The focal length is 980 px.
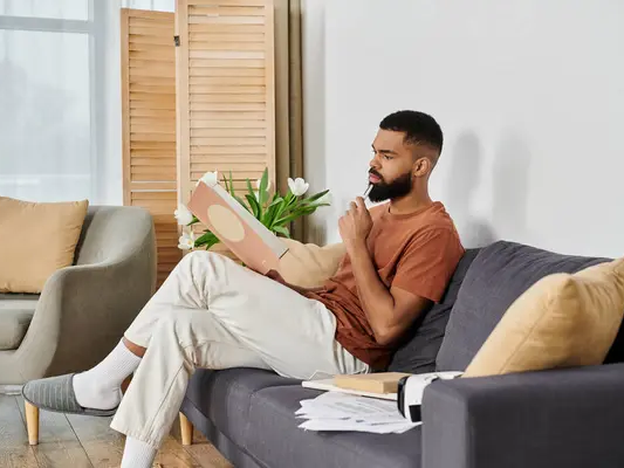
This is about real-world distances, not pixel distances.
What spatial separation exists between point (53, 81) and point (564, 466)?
4.34 metres

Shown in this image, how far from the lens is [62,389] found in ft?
9.84

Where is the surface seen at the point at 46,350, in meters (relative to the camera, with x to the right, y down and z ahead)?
(-1.01, 0.44, 3.74)

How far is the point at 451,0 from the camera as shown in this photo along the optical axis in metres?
3.21

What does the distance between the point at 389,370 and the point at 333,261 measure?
21.7 inches

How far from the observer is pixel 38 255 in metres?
4.39

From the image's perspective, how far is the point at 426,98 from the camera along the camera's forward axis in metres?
3.41

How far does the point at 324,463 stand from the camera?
6.32 feet

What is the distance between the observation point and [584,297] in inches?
62.9

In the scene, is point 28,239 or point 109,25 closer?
point 28,239

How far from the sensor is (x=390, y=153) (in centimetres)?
287

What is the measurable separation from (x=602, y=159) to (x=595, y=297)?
2.74 feet

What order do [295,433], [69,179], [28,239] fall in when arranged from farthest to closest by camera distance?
[69,179], [28,239], [295,433]

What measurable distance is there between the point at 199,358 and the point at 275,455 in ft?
1.93

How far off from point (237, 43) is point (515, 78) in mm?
2193

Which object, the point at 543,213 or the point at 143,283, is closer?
the point at 543,213

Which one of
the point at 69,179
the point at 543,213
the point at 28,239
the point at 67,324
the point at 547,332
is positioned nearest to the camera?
the point at 547,332

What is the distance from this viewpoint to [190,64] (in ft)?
15.4

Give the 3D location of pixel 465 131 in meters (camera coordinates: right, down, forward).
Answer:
(0.49, -0.33, 3.12)

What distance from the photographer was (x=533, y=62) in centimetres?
270

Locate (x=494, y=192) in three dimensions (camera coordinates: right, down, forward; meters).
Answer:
(0.55, -0.12, 2.94)

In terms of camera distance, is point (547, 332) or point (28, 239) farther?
point (28, 239)

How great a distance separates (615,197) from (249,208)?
2.45 m
